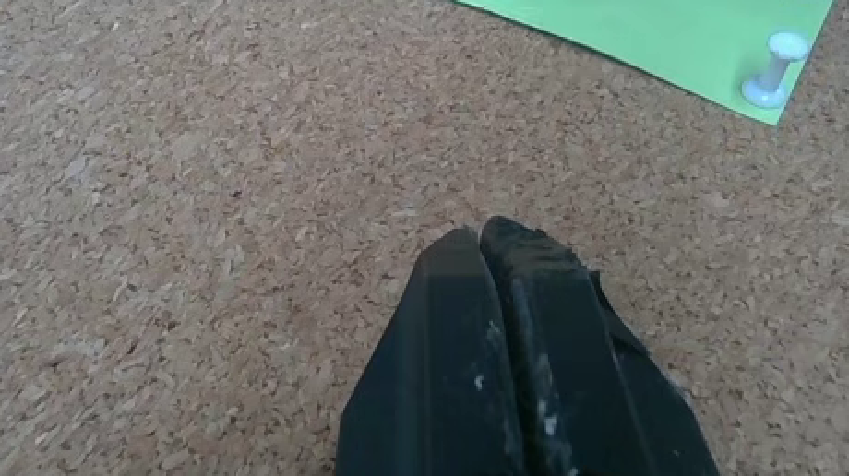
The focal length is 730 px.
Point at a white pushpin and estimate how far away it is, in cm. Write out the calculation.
Pixel: (766, 91)
Endpoints: (757, 105), (793, 33)
Size in the image = sqrt((793 - 757)^2 + (105 - 33)^2) = 80 px
Actual size ≈ 1.4 cm
Depth = focal length * actual size / size in the image = 730 * 1.4 / 80 = 12.8 cm
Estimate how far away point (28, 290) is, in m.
0.10
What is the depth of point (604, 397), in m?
0.06
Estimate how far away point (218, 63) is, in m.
0.14
